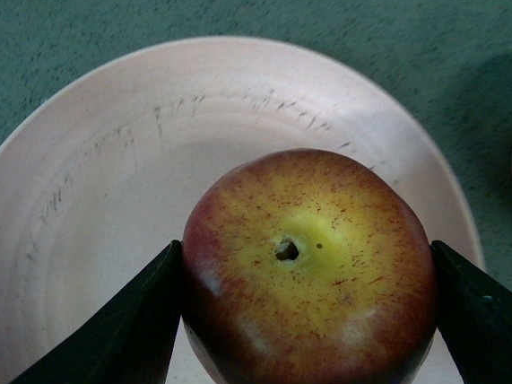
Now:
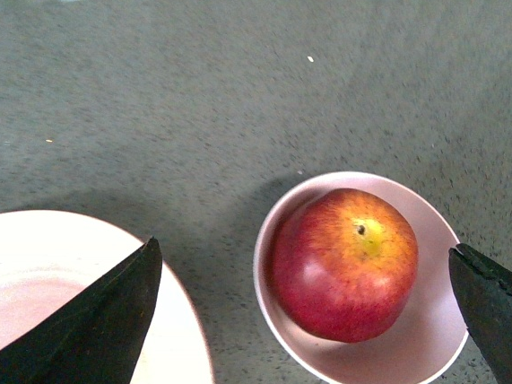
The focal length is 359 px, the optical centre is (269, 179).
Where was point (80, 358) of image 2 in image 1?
on the gripper
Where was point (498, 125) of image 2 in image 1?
out of view
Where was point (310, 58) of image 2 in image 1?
out of view
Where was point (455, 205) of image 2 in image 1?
out of view
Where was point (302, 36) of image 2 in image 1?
out of view
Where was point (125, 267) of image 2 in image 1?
on the gripper
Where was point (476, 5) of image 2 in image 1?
out of view
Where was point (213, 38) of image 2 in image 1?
out of view
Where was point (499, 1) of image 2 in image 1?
out of view
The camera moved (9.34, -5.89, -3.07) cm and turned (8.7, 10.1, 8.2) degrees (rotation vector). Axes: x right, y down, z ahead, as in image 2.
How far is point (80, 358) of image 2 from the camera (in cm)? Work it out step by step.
Match in image 1: it moves with the camera, so can't triangulate
Depth ≈ 6.6 cm
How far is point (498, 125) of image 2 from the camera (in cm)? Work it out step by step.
Match in image 1: out of view, so can't triangulate
Depth ≈ 32.3 cm
